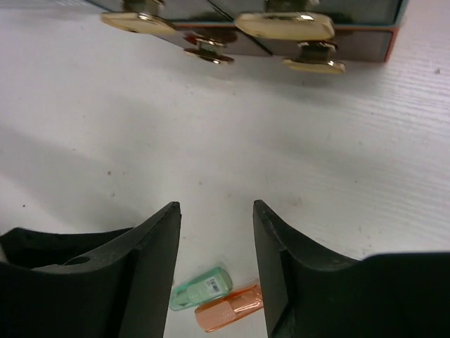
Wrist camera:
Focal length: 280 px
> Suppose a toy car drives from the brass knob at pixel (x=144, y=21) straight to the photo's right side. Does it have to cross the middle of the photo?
Yes.
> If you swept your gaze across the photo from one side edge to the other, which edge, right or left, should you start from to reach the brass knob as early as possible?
Left.
